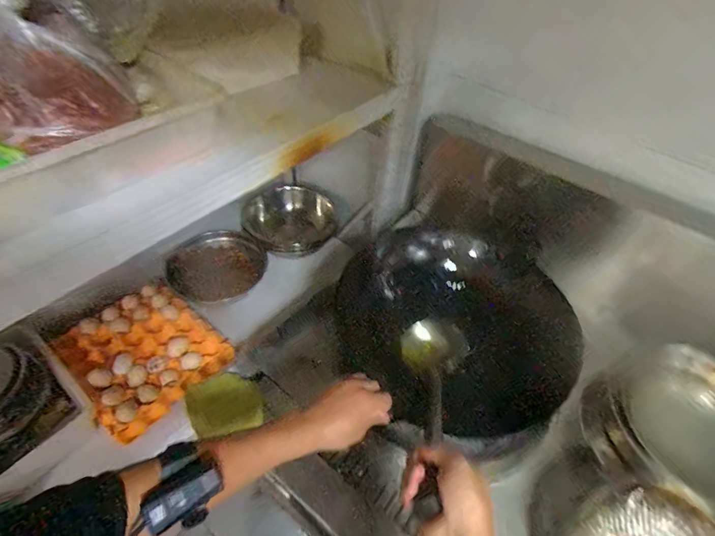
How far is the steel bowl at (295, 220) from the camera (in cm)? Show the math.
Edge pixels: (240, 220), (338, 220)
Physical size ≈ 27.2 cm
Size in pixels = 338 − 240 = 98 px
Focal length ≈ 390 px
Depth = focal length × physical size ÷ size in pixels = 390 × 27.2 ÷ 98 = 108.2 cm
